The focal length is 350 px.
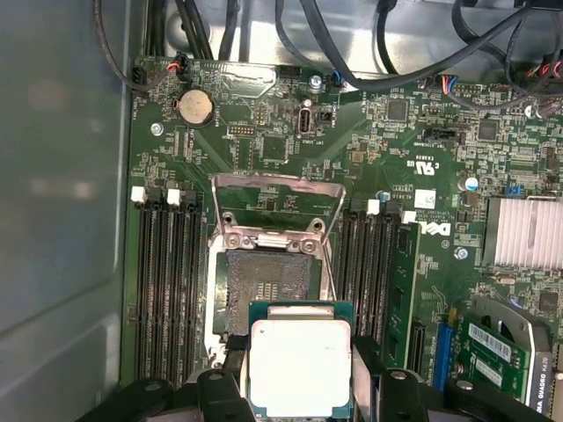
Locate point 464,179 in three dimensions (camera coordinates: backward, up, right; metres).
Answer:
(-0.218, 0.023, 0.116)

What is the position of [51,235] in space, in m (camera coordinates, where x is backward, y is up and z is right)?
(-0.149, -0.009, -0.099)

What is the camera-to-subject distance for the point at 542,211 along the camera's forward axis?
21.2cm

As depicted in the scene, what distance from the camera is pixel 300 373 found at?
14.4 cm

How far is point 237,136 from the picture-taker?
21.6cm

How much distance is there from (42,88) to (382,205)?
6.91 inches

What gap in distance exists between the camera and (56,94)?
14.5 cm

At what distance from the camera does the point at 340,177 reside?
0.22 metres

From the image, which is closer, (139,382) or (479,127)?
(139,382)

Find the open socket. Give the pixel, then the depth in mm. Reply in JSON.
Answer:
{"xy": [268, 283], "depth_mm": 218}

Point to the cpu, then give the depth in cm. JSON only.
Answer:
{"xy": [299, 367], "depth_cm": 14.4}

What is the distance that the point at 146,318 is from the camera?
220 millimetres

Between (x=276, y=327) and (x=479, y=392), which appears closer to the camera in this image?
(x=479, y=392)

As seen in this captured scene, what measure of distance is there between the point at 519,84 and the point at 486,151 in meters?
0.04

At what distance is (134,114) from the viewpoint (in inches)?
8.40

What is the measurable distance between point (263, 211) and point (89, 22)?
0.13 metres

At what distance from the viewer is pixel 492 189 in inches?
8.70

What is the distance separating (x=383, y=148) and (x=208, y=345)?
0.549 feet
